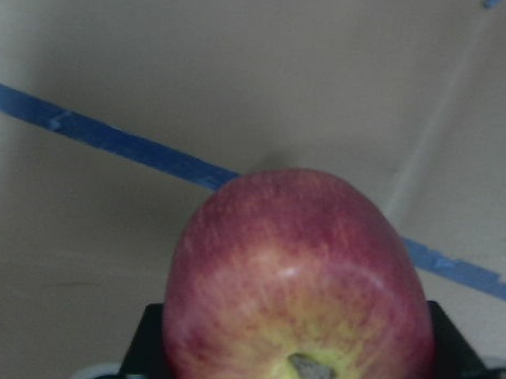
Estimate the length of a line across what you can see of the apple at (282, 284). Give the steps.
True span: about 6.7 cm
Opposite edges: (168, 284), (419, 284)
Span in the image = 419 - 168 = 251 px
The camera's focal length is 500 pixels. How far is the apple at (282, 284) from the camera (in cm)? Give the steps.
Depth = focal length * true span / span in the image = 500 * 6.7 / 251 = 13.3 cm
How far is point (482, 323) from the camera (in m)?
0.22
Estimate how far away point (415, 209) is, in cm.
20.4
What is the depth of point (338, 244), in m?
0.13
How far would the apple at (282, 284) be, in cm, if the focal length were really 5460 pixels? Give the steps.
Depth = focal length * true span / span in the image = 5460 * 6.7 / 251 = 145.7 cm
